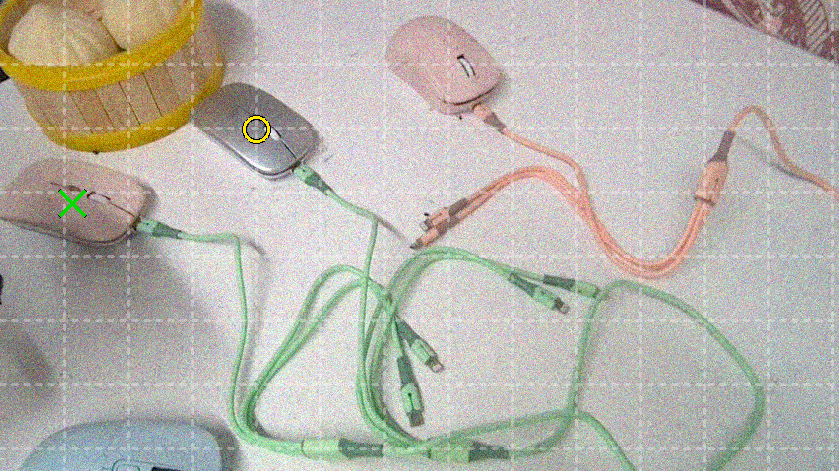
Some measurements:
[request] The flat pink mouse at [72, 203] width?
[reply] I'd put it at 0.057 m.
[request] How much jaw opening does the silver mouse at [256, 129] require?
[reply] That'd be about 0.056 m.
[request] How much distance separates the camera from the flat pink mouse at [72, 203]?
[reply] That's 0.361 m.
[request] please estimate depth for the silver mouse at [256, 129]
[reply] I'd estimate 0.392 m.
